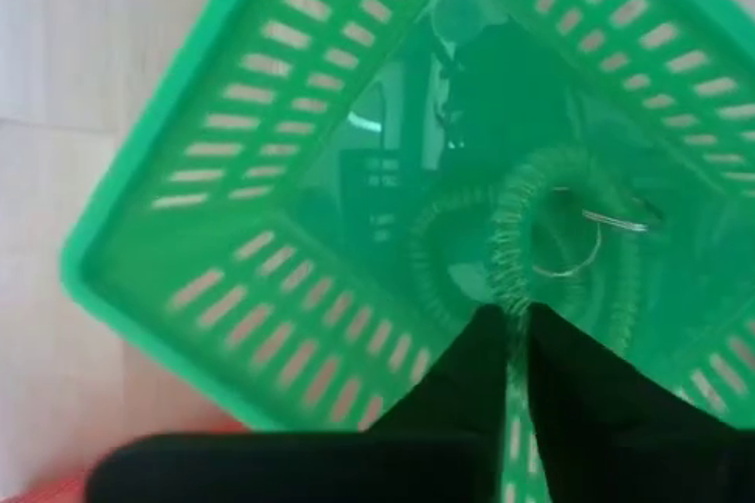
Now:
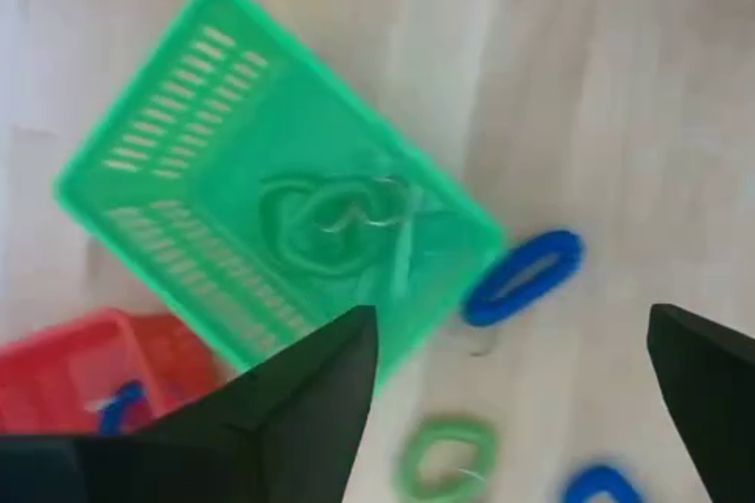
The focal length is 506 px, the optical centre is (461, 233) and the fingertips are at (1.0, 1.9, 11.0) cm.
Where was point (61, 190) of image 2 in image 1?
[78, 271]
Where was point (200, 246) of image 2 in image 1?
[321, 312]
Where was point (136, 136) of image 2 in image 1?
[211, 141]
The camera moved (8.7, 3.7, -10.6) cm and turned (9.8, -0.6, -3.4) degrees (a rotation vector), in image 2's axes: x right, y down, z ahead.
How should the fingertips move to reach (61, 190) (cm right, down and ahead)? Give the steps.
Match in image 1: (78, 271)
Lens distortion: small
With the camera's turn undone = (78, 271) rotated by (-9.8, 0.6, 3.4) degrees = (73, 336)
Shift in y = 336 - 190 = 146 px
Pixels from centre = 336 - 233 = 103 px
Depth = (focal length * move down - pixels from centre * move ahead) / shift = (506 * 3.7 - 103 * (-10.6)) / 146 = (1872.2 - (-1091.8)) / 146 = 2964 / 146 = 20.3 cm
Right of the camera: about -16.3 cm
Down from the camera: about -1.8 cm
Offset = (right, down, depth) - fingertips = (-16.3, -1.8, 20.3) - (1.0, 1.9, 11.0) = (-17.3, -3.7, 9.3) cm
Between the fingers? no
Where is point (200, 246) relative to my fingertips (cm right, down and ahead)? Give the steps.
Match in image 1: (321, 312)
Lens distortion: small
With the camera's turn undone = (321, 312) rotated by (-9.8, 0.6, 3.4) degrees = (314, 395)
Shift in y = 395 - 246 = 149 px
Pixels from centre = 395 - 233 = 162 px
Depth = (focal length * move down - pixels from centre * move ahead) / shift = (506 * 3.7 - 162 * (-10.6)) / 149 = (1872.2 - (-1717.2)) / 149 = 3589.4 / 149 = 24.1 cm
Right of the camera: about -12.6 cm
Down from the camera: about 0.6 cm
Offset = (right, down, depth) - fingertips = (-12.6, 0.6, 24.1) - (1.0, 1.9, 11.0) = (-13.6, -1.3, 13.1) cm
Between the fingers? no
